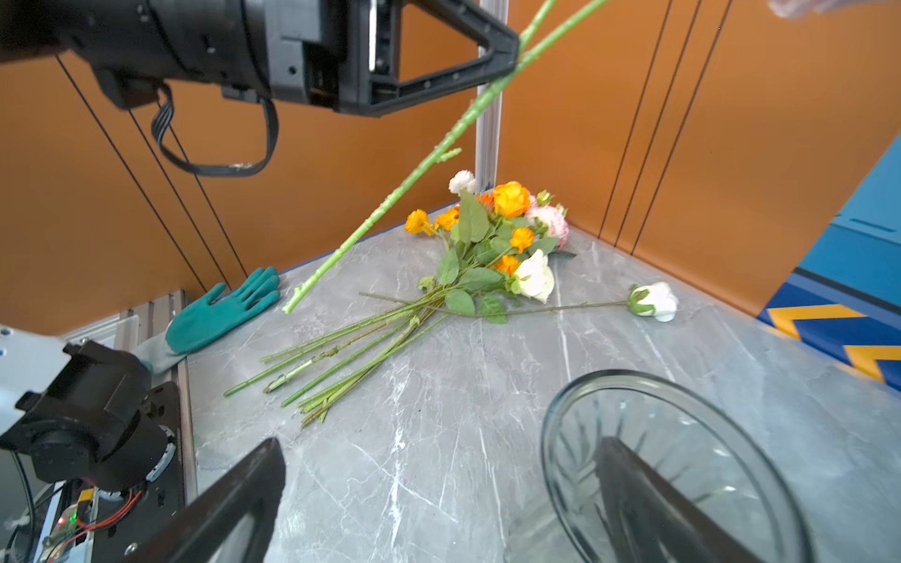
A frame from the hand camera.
Operator: Would you mind estimating how wide the cream bloom @ (533, 276) is?
Robot: 0.063 m
